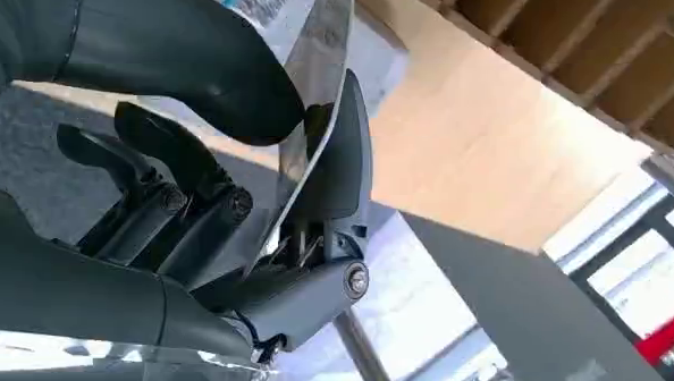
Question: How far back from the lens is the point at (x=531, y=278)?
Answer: 102.6 cm

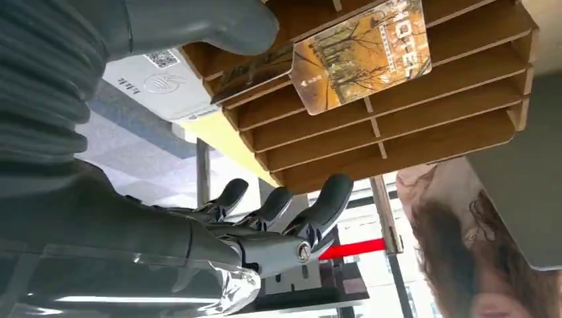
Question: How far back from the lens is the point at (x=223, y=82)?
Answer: 19.5 cm

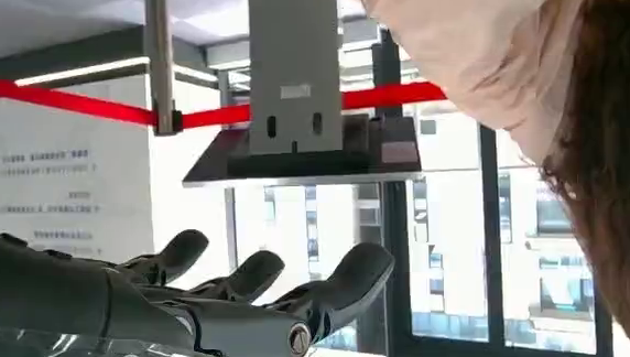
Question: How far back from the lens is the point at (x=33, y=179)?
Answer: 326.0 cm

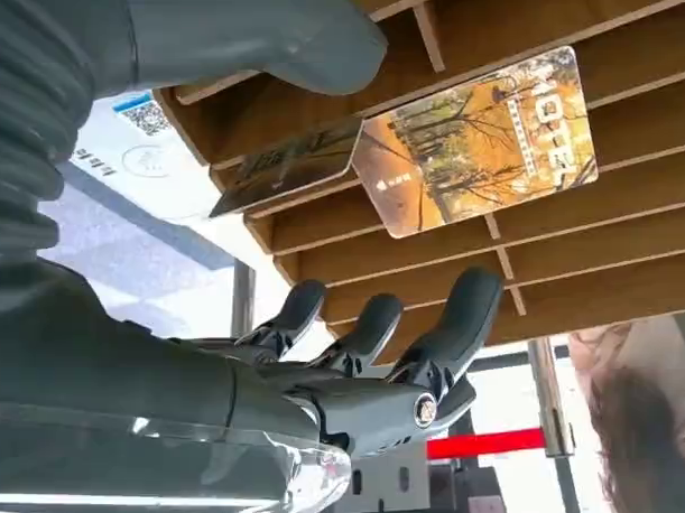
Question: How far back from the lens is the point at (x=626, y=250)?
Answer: 22.2 cm

